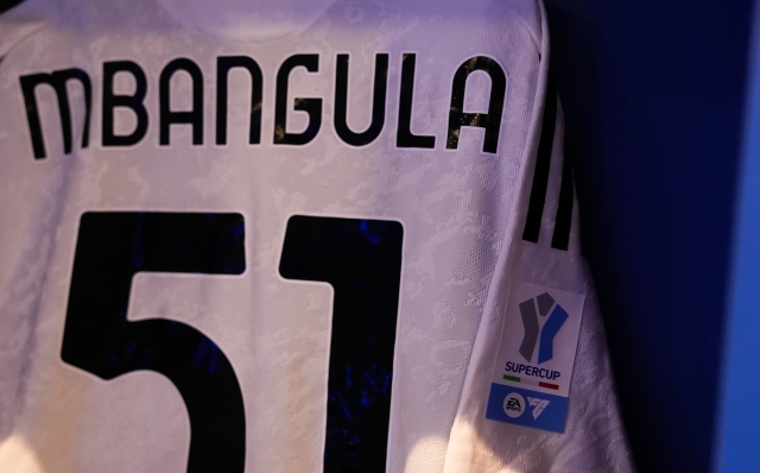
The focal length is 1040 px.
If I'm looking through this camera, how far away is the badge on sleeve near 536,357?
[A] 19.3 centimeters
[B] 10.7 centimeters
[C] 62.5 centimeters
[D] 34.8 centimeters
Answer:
[C] 62.5 centimeters
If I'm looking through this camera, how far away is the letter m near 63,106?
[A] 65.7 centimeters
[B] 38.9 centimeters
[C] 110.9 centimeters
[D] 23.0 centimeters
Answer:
[A] 65.7 centimeters
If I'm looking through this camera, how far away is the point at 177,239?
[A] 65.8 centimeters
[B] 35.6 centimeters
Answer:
[A] 65.8 centimeters
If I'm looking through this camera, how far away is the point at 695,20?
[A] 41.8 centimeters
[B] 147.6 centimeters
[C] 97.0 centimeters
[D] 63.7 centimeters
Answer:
[D] 63.7 centimeters
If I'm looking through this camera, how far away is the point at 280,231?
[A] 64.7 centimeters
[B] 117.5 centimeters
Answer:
[A] 64.7 centimeters
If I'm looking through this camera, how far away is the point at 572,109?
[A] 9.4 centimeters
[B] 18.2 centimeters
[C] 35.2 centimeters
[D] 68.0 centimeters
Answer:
[D] 68.0 centimeters
